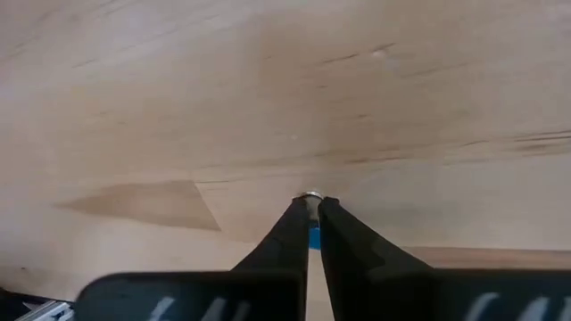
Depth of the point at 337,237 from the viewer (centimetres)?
7.7

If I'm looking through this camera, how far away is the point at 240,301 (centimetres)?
3.6

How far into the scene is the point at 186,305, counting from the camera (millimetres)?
37

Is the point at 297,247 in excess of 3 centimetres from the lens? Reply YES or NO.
YES

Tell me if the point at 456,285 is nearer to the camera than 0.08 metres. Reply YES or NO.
YES

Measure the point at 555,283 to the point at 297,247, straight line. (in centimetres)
4.6

